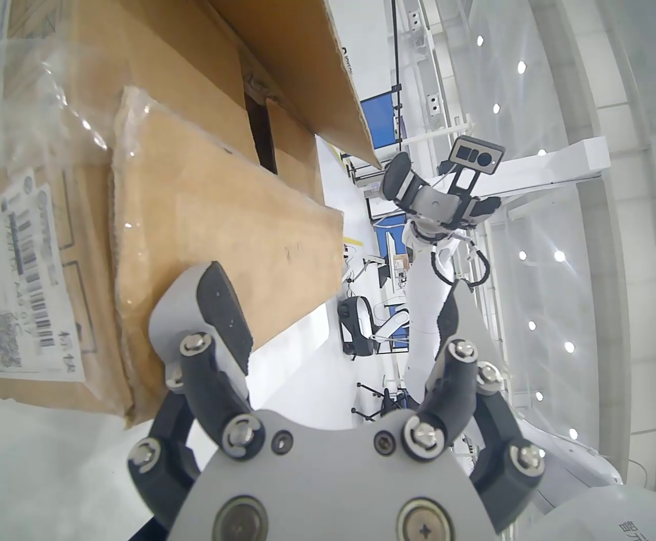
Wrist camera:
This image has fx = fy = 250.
Depth estimate for pixel (519, 283), please.
=> Looking through the camera, pixel (519, 283) is about 645 cm away.
What's the additional depth of pixel (577, 271) compared with pixel (492, 455)?
=> The distance from the camera to pixel (577, 271) minus the distance to pixel (492, 455) comes out to 516 cm.
If you stretched a string from pixel (433, 6) straight to pixel (519, 283), how long would it be?
=> A string stretched from pixel (433, 6) to pixel (519, 283) would measure 728 cm.
How far is pixel (427, 27) from where the picture was taken?
=> In this image, the depth of pixel (427, 27) is roughly 536 cm.
What's the depth of pixel (574, 84) in this frame?
=> The camera is separated from pixel (574, 84) by 423 cm.
Can you tell how far pixel (459, 59) is from the camera?
=> Looking through the camera, pixel (459, 59) is about 566 cm away.
For this image, determine the depth of pixel (433, 6).
=> In this image, the depth of pixel (433, 6) is roughly 537 cm.
Determine the distance from pixel (427, 27) to pixel (459, 59).
=> A straight line from pixel (427, 27) to pixel (459, 59) would be 109 cm long.
